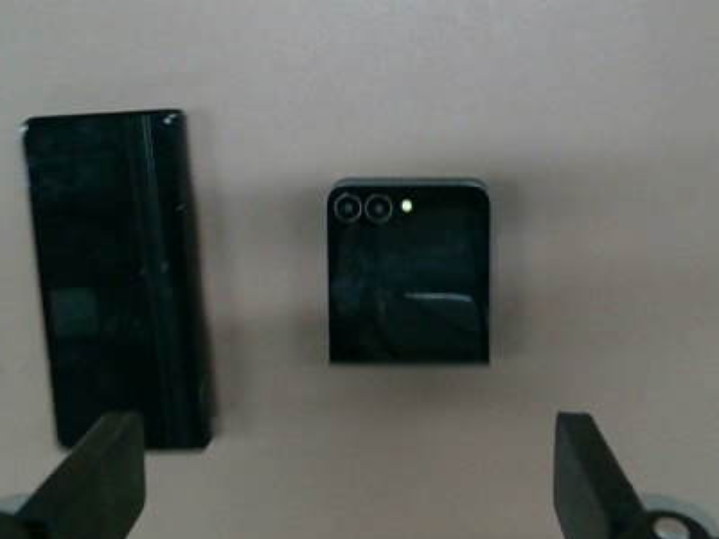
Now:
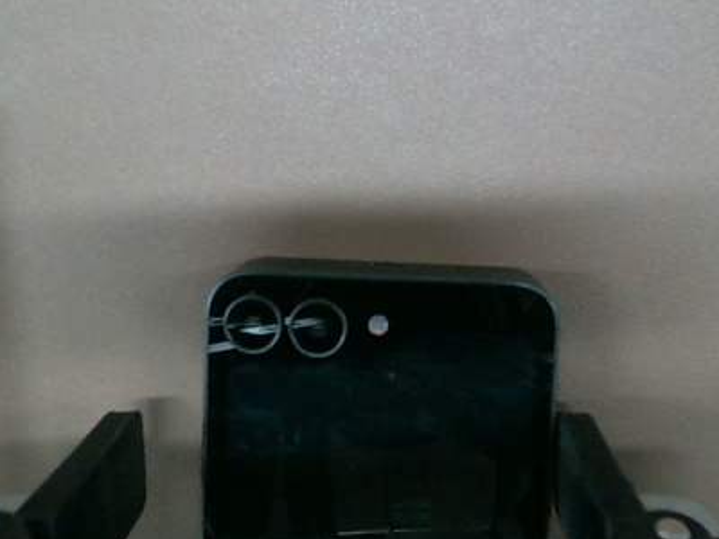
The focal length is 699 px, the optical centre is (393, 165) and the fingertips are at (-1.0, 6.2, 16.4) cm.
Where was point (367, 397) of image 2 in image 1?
[403, 240]
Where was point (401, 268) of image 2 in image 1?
[419, 177]
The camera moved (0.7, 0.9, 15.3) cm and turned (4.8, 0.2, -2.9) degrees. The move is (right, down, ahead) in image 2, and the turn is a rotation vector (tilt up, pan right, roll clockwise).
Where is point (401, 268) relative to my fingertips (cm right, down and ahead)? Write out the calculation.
Same point in image 1: (419, 177)
Lens distortion: small, but the parallax is too slight for a reliable depth
Depth ≈ 14.5 cm
Right of the camera = (x - centre x) * depth / focal length = (401 - 393) * 14.5 / 699 = 0.2 cm
Down from the camera = (y - centre y) * depth / focal length = (268 - 165) * 14.5 / 699 = 2.1 cm
From the fingertips = (right, down, depth) - fingertips = (0.2, 2.1, 14.5) - (-1.0, 6.2, 16.4) = (1.2, -4.1, -1.9) cm
Would the fingertips close on that exact spot? no
